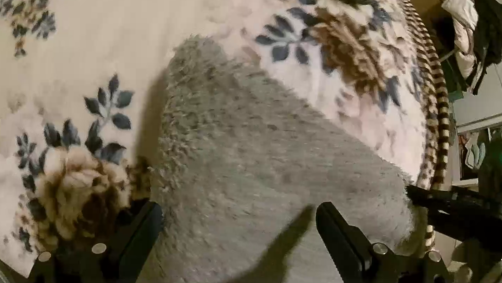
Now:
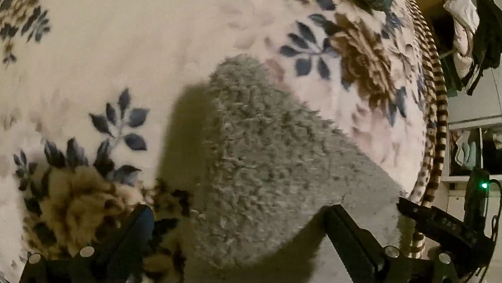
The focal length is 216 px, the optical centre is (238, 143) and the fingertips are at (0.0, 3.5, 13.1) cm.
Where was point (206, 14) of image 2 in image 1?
[186, 10]
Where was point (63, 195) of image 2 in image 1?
[56, 173]
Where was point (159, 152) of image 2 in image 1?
[141, 130]
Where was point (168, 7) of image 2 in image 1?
[154, 6]
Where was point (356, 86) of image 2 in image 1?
[339, 72]
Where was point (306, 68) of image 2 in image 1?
[283, 55]
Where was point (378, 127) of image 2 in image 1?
[368, 113]
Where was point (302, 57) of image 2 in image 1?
[279, 45]
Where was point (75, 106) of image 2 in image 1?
[72, 90]
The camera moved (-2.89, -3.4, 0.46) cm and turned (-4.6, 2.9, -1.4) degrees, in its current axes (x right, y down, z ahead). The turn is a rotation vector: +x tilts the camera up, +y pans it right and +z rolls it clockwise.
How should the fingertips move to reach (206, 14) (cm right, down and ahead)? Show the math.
Match in image 1: (186, 10)
Lens distortion: too large to triangulate
Depth by eye ≈ 16.8 cm
Right of the camera ≈ -3.0 cm
Down from the camera ≈ -11.6 cm
From the fingertips = (right, down, depth) - fingertips = (-3.0, -11.6, 16.8) - (0.0, 3.5, 13.1) = (-3.0, -15.1, 3.7) cm
Would closing now pinch that exact spot? no
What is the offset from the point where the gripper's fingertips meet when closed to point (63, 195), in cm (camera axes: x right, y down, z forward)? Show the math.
Match in image 1: (56, 173)
Lens distortion: too large to triangulate
Depth by eye ≈ 14.0 cm
Right of the camera ≈ -15.7 cm
Down from the camera ≈ 4.7 cm
From the fingertips = (right, down, depth) - fingertips = (-15.7, 4.7, 14.0) - (0.0, 3.5, 13.1) = (-15.7, 1.2, 0.9) cm
Would closing now pinch that exact spot? no
